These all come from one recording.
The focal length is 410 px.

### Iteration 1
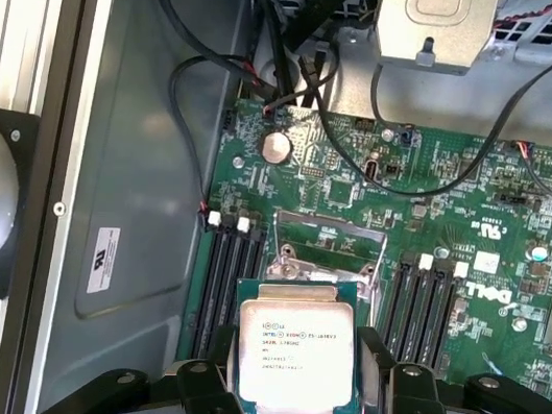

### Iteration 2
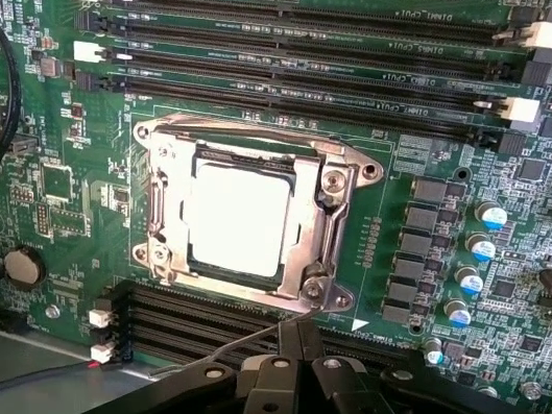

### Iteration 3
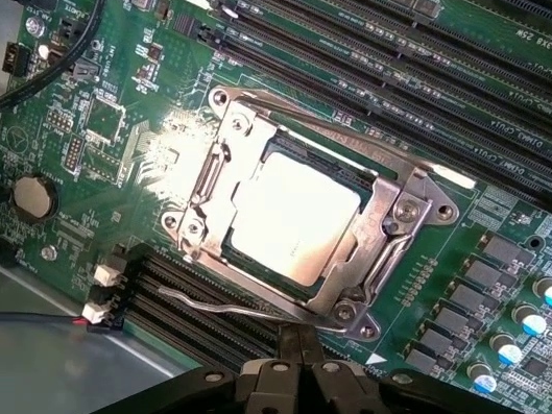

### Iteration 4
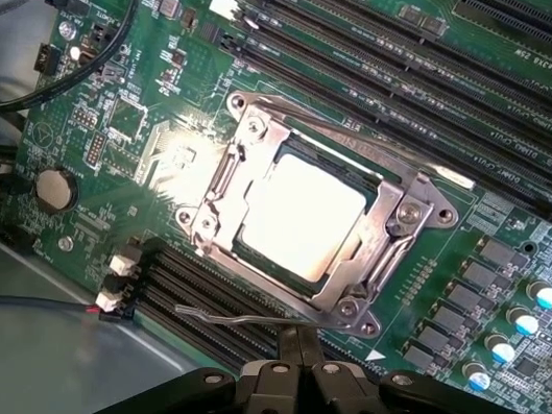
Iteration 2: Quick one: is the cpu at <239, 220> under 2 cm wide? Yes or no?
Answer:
no
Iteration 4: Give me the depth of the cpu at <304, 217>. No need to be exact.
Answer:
I'd say 16 cm.
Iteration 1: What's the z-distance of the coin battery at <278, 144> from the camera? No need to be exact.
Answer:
About 28 cm.
